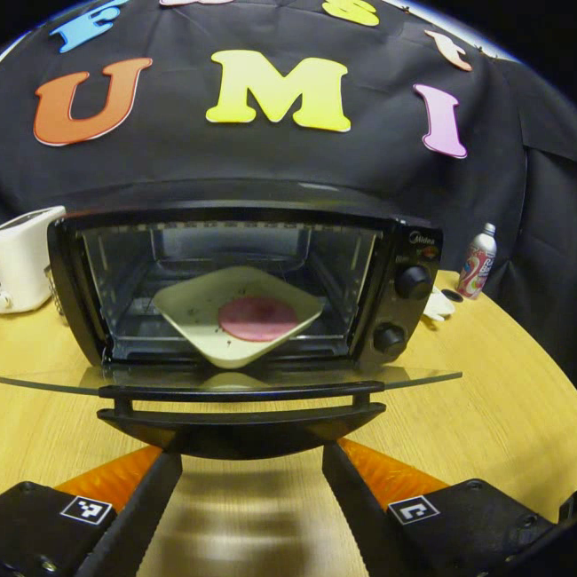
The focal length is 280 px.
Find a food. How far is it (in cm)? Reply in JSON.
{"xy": [255, 318], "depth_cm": 26.7}
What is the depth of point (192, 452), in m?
0.11
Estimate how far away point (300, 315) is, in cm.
26.9
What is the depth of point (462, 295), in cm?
47.6
